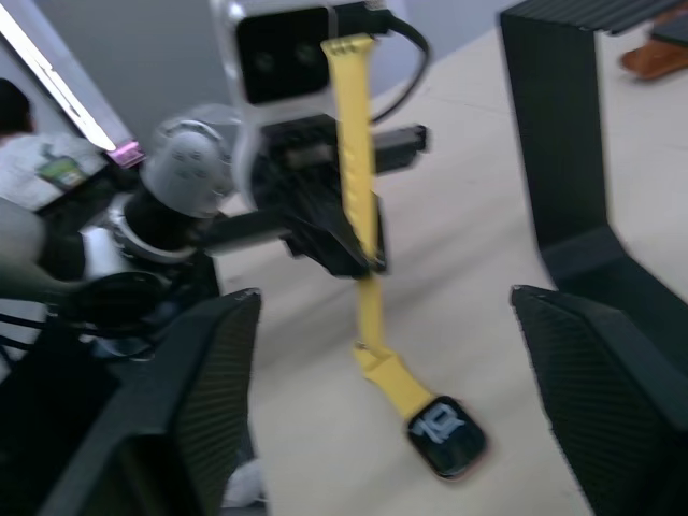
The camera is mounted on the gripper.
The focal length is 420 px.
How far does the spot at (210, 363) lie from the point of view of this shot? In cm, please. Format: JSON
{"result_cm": 6.8}
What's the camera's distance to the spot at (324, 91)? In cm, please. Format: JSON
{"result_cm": 20.2}
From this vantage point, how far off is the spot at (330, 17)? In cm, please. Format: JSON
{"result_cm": 18.2}
